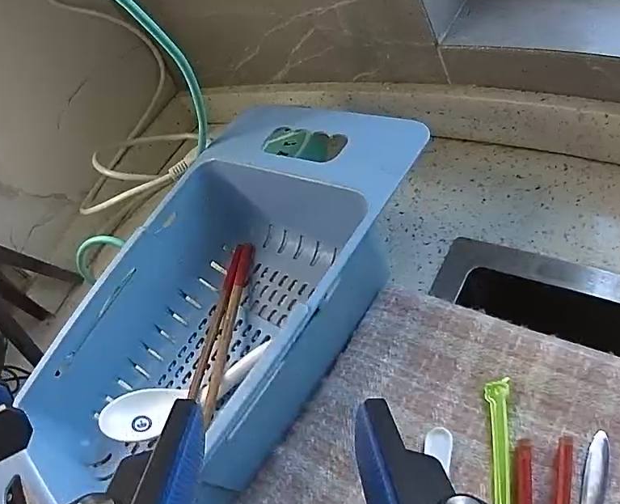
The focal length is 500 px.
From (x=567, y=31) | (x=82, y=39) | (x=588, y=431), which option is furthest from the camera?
(x=82, y=39)

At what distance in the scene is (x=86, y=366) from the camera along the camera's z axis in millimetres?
349

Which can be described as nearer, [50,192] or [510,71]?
[510,71]

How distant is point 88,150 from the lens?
0.51 m

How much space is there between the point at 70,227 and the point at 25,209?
5.9cm

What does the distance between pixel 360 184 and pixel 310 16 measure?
18.6 cm

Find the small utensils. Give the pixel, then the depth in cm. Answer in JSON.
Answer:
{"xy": [563, 485], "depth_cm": 18.8}

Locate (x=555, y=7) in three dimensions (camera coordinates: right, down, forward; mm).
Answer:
(191, -190, 319)

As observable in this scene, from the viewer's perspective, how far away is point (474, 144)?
39.0cm

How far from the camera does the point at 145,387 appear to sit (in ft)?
1.21

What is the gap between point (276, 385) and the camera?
0.851 feet

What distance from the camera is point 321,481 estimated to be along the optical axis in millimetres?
244

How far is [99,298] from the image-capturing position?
0.35 metres

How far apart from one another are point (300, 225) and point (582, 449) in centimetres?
25.0

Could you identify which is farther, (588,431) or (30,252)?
(30,252)

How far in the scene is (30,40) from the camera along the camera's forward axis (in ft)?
1.40

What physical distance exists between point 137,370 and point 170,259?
3.71 inches

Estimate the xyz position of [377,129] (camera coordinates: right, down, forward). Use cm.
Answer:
(4.4, -8.0, 31.8)
